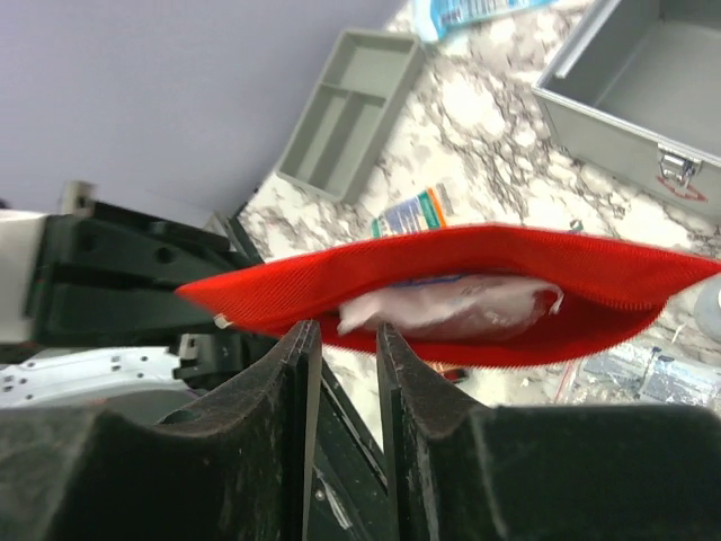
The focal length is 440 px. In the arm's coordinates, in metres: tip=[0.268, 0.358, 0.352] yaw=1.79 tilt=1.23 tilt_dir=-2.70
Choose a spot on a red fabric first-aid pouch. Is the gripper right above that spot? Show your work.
Red fabric first-aid pouch: pixel (616, 284)
Going straight down, the gripper lands at: (549, 379)
Error right in the picture ~ 0.080 m
Error up in the picture ~ 0.012 m
Picture right, in the arm's axes = (cos(yaw), sin(yaw)) = (cos(1.79), sin(1.79)) = (-0.217, 0.976)
Picture up, in the arm's axes = (-sin(yaw), cos(yaw)) = (-0.976, -0.217)
Move = error right * picture right + error up * picture up = 0.080 * (-0.217, 0.976) + 0.012 * (-0.976, -0.217) = (-0.029, 0.075) m
Goal = tip + move = (0.268, 0.358) + (-0.029, 0.075) = (0.239, 0.433) m
Length of the move = sqrt((-0.029)**2 + 0.075**2) = 0.080 m
Lined up (within 0.02 m)? 0.080 >= 0.02, so no
